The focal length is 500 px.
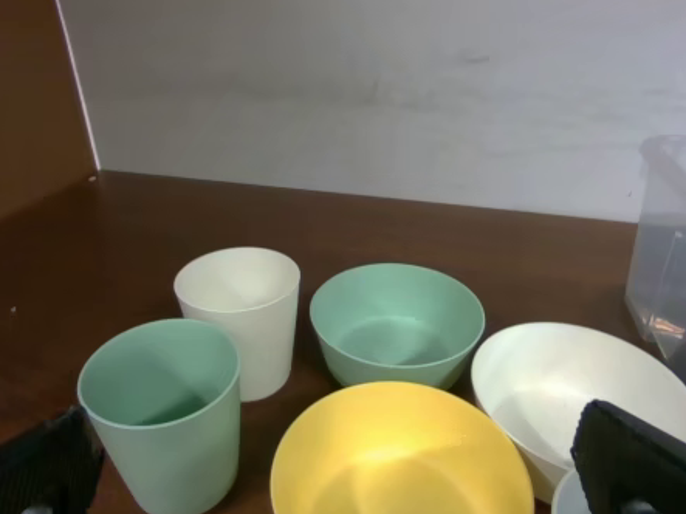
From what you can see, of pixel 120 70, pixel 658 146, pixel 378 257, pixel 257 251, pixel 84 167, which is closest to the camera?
pixel 257 251

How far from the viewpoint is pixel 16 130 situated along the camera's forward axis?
60.2 cm

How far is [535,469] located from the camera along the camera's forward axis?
25.1cm

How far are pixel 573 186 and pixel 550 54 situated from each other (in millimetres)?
149

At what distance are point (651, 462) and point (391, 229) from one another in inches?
19.40

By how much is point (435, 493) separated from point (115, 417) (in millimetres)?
175

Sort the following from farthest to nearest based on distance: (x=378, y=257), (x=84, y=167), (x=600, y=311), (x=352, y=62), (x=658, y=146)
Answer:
(x=84, y=167) > (x=352, y=62) > (x=378, y=257) > (x=600, y=311) > (x=658, y=146)

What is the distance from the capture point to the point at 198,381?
0.942 ft

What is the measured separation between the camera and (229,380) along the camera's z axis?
0.259 metres

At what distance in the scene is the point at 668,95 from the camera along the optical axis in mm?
508

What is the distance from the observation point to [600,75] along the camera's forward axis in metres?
0.517

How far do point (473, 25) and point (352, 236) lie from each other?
25.7 cm

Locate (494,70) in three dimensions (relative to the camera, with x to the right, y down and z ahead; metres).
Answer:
(0.164, -0.202, 0.542)

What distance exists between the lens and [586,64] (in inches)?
20.31

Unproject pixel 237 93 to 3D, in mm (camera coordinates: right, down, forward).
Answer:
(-132, -205, 629)

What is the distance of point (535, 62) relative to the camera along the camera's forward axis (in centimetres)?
52.8

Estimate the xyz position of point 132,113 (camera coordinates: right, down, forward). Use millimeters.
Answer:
(-287, -195, 681)

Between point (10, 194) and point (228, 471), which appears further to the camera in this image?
point (10, 194)

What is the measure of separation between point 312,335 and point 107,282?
0.700 ft

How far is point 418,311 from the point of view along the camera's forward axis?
40.4 cm

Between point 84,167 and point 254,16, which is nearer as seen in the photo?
point 254,16

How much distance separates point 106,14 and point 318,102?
0.295 meters
